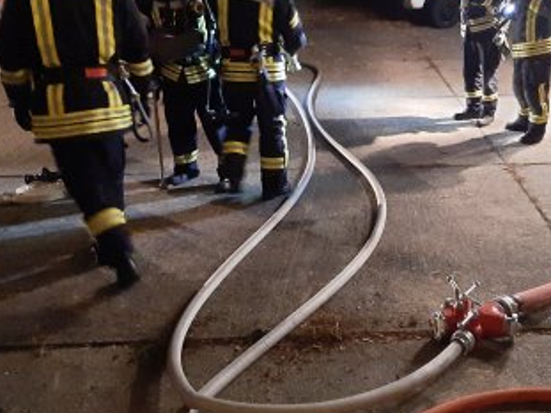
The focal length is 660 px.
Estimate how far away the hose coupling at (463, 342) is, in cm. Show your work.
Edge pixels: (455, 331), (473, 349)
True size ≈ 11.0 cm
Size in pixels = √((473 − 455)² + (349 − 331)²) = 25 px
Depth = focal length × true size / size in pixels = 660 × 11.0 / 25 = 290.4 cm
